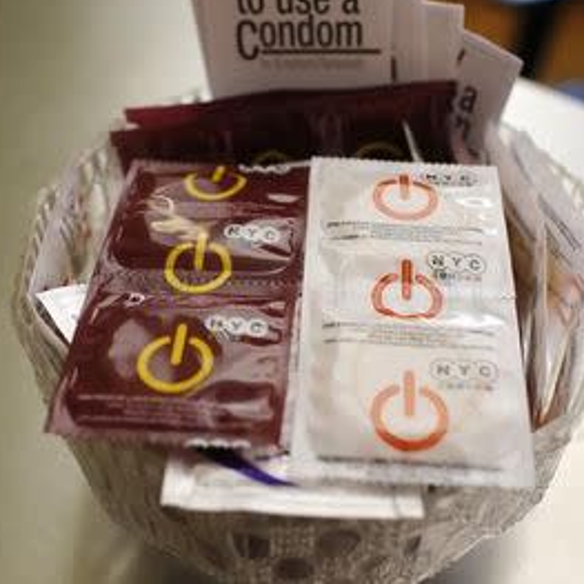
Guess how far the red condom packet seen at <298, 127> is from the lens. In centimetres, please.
49.7cm from the camera.
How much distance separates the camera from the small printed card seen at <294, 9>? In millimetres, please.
The camera is 483mm from the small printed card seen at <294, 9>.
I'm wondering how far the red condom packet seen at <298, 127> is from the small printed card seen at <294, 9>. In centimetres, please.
I get 3.9cm.
